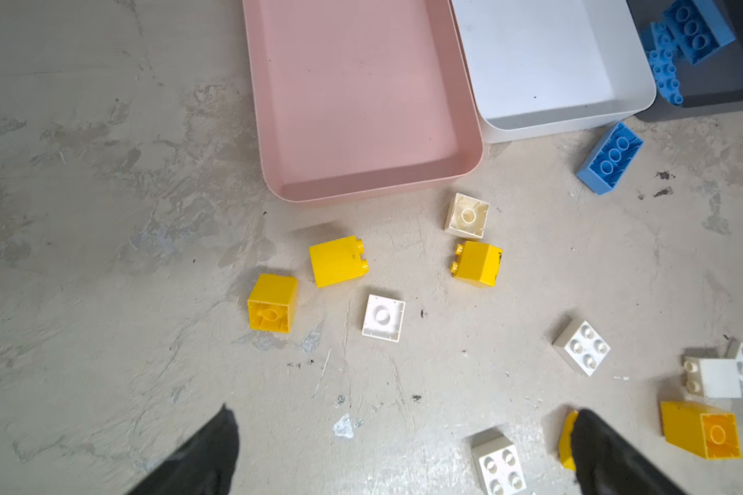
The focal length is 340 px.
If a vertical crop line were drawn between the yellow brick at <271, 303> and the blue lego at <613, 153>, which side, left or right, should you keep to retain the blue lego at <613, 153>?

right

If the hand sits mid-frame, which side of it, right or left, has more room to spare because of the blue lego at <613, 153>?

left

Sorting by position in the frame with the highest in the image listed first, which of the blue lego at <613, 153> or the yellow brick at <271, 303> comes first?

the blue lego

